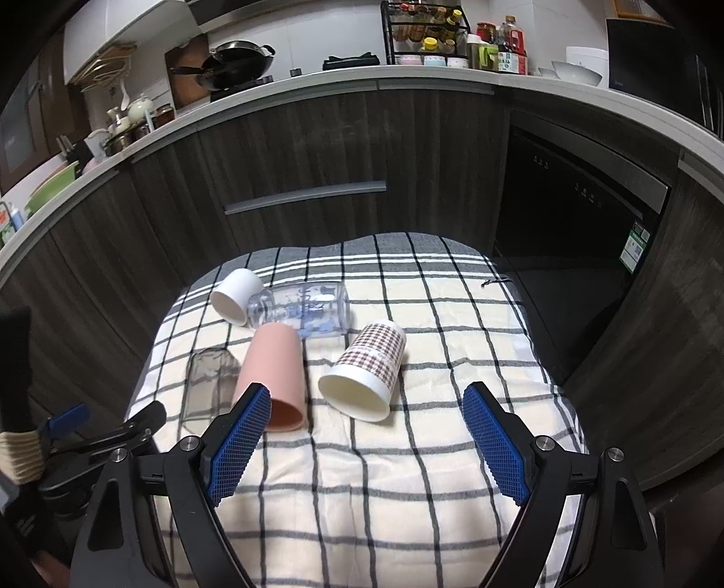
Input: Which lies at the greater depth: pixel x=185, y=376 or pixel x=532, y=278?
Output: pixel x=532, y=278
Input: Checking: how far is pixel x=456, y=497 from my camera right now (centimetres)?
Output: 20.7 centimetres
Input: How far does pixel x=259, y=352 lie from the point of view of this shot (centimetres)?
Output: 27.2 centimetres
